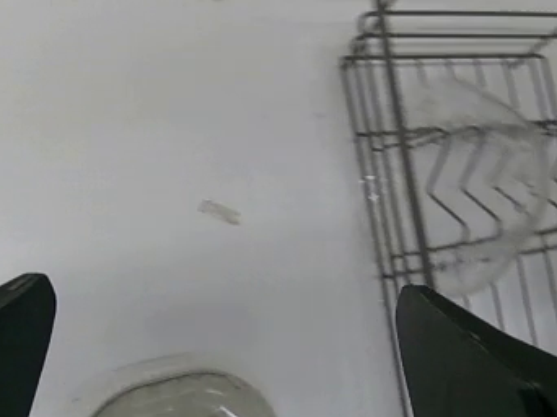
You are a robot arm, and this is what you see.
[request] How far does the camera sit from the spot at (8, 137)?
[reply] 41.1 centimeters.
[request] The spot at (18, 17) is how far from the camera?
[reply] 42.7 centimeters.
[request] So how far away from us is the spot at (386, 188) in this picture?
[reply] 51.5 centimeters.
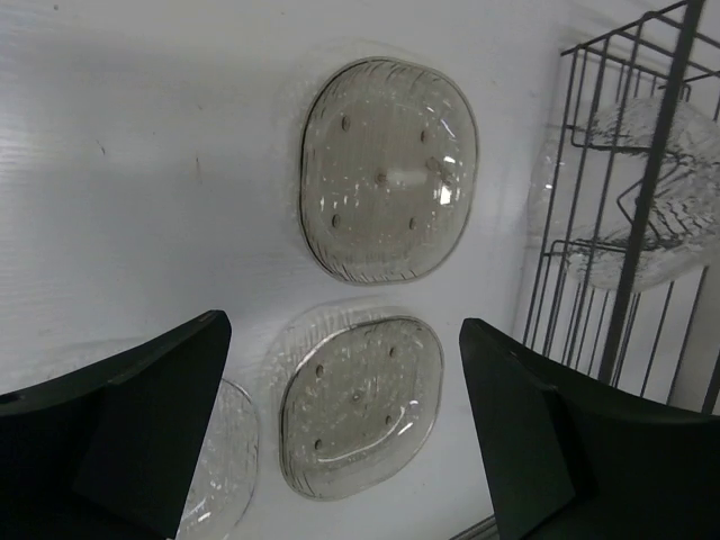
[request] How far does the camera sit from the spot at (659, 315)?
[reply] 60.8 centimeters.
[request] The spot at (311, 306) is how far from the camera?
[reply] 30.0 centimeters.
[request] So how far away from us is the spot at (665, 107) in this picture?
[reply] 27.8 centimeters.
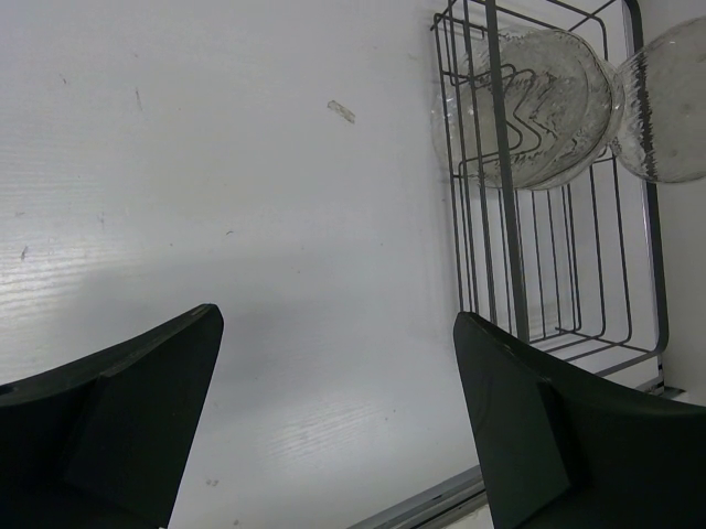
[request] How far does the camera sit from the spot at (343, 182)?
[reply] 40.3 centimeters.
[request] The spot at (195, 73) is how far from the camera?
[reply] 33.7 centimeters.
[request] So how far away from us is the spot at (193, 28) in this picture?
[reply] 33.7 centimeters.
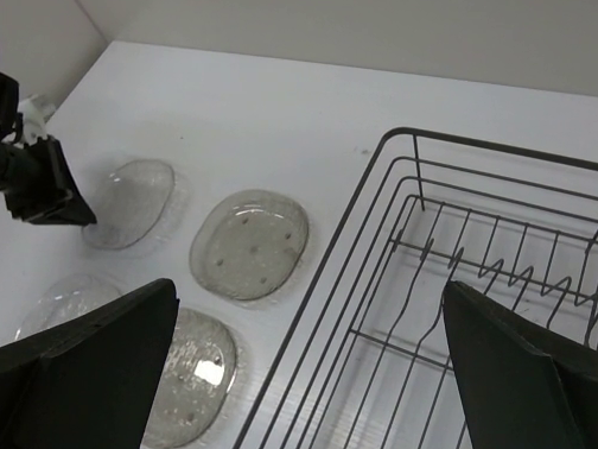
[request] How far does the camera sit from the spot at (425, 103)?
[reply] 61.3 centimeters.
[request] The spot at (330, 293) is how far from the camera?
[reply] 51.3 centimeters.
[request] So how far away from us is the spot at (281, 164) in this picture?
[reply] 63.2 centimeters.
